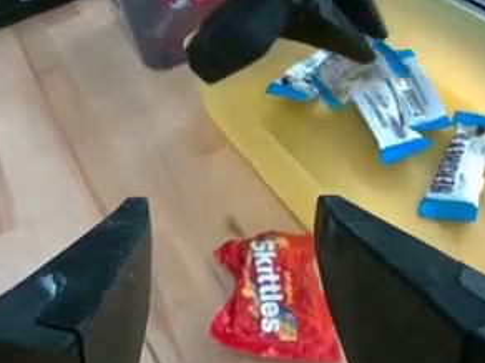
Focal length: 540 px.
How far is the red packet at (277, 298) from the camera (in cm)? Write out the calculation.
Actual size: about 7.6 cm
Opposite edges: (274, 359), (282, 232)
Apparent size = sqrt((282 - 274)^2 + (359 - 232)^2) = 127 px
Depth = focal length * actual size / apparent size = 540 * 7.6 / 127 = 32.3 cm
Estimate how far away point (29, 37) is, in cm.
57.0
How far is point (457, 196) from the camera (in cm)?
33.2
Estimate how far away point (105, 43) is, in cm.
53.8
